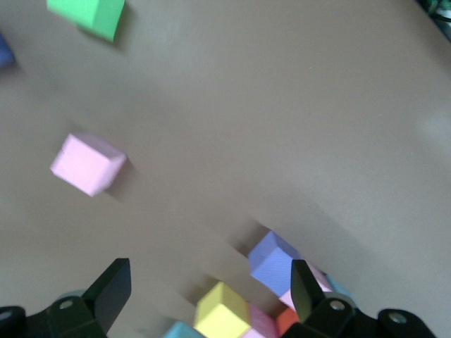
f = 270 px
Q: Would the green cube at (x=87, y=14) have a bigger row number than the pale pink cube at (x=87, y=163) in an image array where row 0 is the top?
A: no
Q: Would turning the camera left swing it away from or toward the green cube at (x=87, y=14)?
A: toward
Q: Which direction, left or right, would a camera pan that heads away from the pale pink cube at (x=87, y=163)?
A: right
